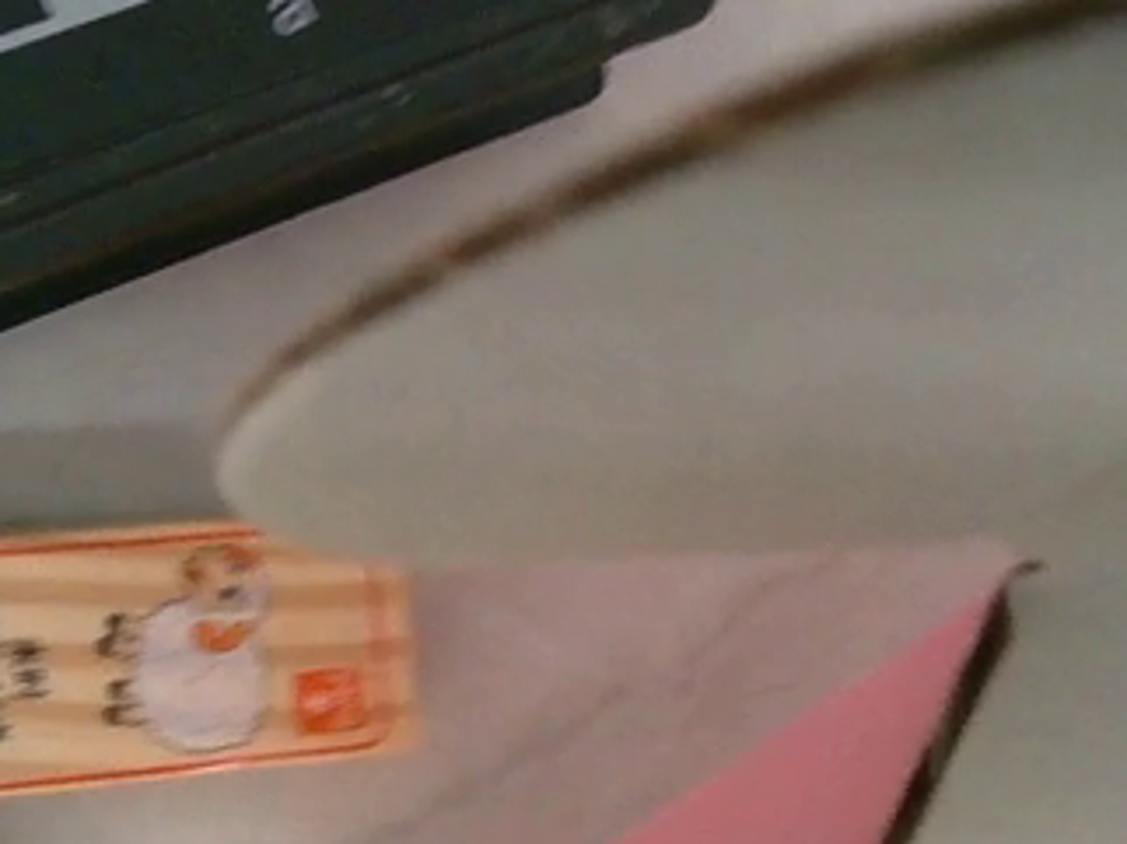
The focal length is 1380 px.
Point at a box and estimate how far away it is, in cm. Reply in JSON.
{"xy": [50, 663], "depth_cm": 14.9}
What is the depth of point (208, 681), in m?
0.154
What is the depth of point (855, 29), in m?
0.180
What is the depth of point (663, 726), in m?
0.183
